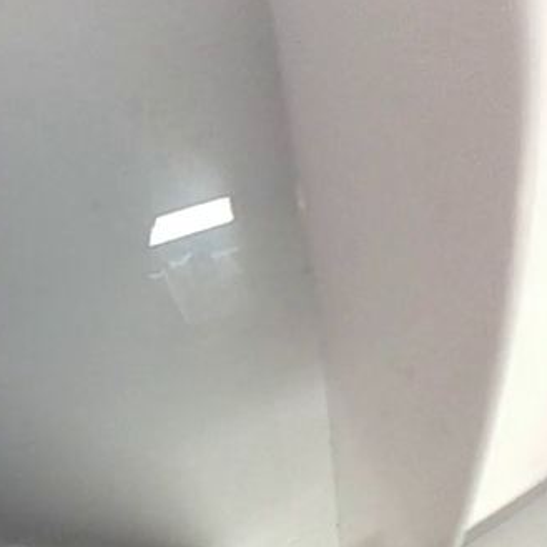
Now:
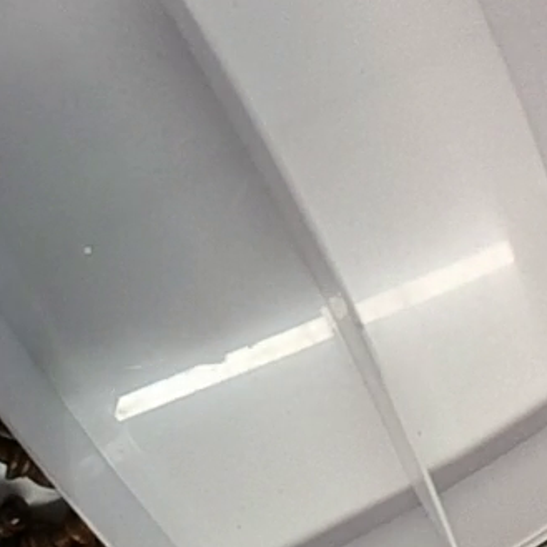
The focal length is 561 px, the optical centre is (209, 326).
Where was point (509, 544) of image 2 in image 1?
out of view
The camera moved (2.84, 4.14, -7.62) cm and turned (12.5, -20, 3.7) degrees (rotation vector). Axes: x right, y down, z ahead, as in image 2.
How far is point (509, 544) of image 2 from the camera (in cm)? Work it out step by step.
In image 1: out of view, so can't triangulate
Estimated depth ≈ 14.2 cm
